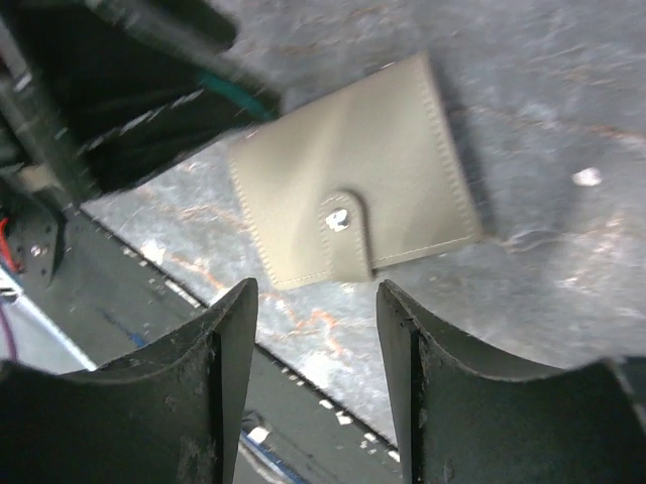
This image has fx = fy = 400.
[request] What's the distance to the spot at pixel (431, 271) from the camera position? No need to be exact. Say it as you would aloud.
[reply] seven inches
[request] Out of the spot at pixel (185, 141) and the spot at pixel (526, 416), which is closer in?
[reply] the spot at pixel (526, 416)
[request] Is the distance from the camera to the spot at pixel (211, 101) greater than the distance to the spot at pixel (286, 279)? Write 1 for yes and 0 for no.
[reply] 0
